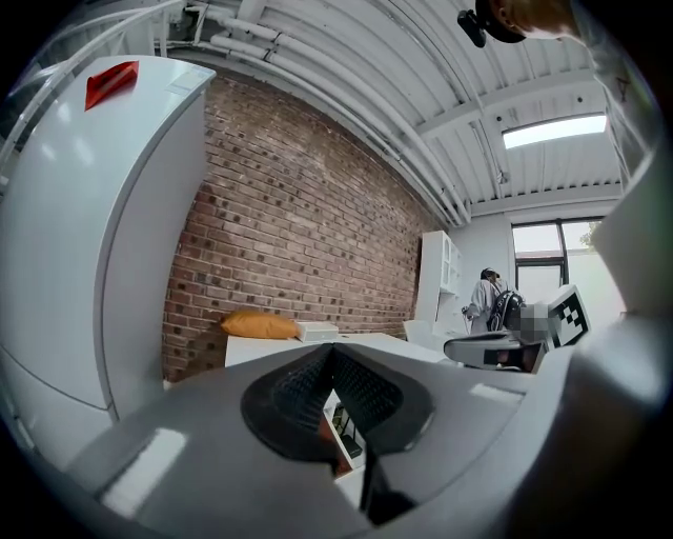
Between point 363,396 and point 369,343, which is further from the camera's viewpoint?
point 369,343

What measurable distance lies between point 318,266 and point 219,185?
784 mm

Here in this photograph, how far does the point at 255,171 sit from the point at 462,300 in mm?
3351

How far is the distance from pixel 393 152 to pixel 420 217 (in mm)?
985

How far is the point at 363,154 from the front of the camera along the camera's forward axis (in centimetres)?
140.5

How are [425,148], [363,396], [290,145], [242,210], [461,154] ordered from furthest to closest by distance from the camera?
[461,154] → [425,148] → [290,145] → [242,210] → [363,396]

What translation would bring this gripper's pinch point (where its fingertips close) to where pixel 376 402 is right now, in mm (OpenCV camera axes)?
(13, 14, -45)

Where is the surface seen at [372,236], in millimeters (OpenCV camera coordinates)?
(350, -291, 1416)

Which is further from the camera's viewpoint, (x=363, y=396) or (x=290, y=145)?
(x=290, y=145)

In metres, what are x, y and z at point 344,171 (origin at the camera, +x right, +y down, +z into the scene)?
(0.086, -0.835, 1.244)

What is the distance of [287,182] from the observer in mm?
955

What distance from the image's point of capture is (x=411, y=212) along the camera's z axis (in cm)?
189.0

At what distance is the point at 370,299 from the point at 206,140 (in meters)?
1.677

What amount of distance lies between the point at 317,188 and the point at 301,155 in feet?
0.932

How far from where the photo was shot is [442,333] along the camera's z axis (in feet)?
5.062

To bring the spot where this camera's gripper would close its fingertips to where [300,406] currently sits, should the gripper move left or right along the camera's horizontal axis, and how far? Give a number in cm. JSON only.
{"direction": "left", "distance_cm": 2.7}

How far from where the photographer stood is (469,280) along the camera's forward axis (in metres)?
2.356

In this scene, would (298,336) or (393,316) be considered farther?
(393,316)

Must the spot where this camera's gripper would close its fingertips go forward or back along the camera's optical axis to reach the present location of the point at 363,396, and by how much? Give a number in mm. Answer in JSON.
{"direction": "back", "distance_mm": 36}

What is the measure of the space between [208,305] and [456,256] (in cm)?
299.2

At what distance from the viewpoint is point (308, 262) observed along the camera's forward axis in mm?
1038

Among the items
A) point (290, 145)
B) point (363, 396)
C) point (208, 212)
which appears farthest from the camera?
point (290, 145)

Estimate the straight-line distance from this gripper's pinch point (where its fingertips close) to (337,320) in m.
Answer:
1.111

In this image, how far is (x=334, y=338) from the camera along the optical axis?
0.951 meters

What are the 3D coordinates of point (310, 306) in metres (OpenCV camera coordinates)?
(-0.158, 0.259, 1.041)

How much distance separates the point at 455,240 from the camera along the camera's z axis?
2.706 meters

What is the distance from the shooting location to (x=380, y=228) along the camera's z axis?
4.871ft
